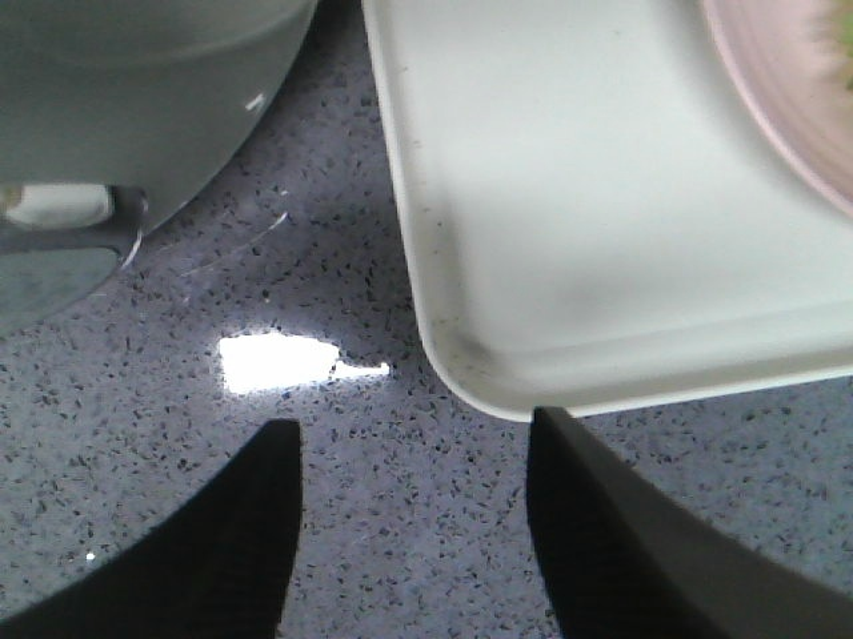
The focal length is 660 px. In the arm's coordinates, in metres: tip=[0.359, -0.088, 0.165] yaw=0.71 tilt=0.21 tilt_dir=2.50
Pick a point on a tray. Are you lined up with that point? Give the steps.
Tray: at (617, 252)
Where the gripper would land: (418, 350)
Gap right in the picture ≈ 0.059 m
Gap up in the picture ≈ 0.029 m
Picture right, in the arm's axes = (cos(yaw), sin(yaw)) = (cos(0.71), sin(0.71)) = (0.758, 0.652)
Picture up, in the arm's axes = (-sin(yaw), cos(yaw)) = (-0.652, 0.758)
Move = gap right × picture right + gap up × picture up = 0.059 × (0.758, 0.652) + 0.029 × (-0.652, 0.758) = (0.026, 0.060) m
Goal = tip + move = (0.359, -0.088) + (0.026, 0.060) = (0.385, -0.028) m
Distance to move = √(0.026² + 0.060²) = 0.065 m
Lined up (within 0.02 m)? 0.065 ≥ 0.02, so no
